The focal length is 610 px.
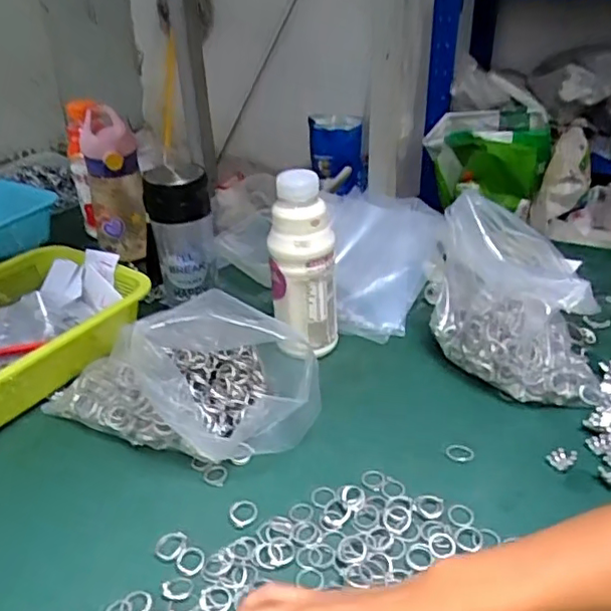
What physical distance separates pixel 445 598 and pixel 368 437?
21.3 cm

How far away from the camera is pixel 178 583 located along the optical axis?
428 millimetres

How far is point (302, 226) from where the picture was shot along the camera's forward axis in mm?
575

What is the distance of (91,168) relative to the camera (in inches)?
31.07

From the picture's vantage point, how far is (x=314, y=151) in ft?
7.72

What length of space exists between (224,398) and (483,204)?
0.33 meters

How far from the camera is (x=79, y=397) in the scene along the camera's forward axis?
578 millimetres

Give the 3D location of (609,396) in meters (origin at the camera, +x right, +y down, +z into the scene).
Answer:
(0.284, 0.085, 0.565)

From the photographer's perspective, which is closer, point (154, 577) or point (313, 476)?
point (154, 577)

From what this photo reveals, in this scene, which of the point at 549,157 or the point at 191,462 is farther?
the point at 549,157

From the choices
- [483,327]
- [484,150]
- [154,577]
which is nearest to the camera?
[154,577]

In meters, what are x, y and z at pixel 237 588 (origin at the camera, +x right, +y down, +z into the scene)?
(-0.047, 0.197, 0.423)

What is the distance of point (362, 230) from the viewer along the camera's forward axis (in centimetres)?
78.8

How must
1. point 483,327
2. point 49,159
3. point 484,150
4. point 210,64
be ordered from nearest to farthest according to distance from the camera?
point 483,327, point 49,159, point 484,150, point 210,64

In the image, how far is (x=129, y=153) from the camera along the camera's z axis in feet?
2.56

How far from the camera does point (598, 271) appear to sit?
788 mm

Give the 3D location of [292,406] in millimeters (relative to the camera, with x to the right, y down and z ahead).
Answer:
(-11, 88, 528)

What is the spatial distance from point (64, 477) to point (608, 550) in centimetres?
40.6

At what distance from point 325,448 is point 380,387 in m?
0.12

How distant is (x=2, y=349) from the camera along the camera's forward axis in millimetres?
625

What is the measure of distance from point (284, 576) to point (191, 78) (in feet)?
2.56

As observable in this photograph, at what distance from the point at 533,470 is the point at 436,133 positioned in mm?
1537

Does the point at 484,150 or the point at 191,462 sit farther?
the point at 484,150
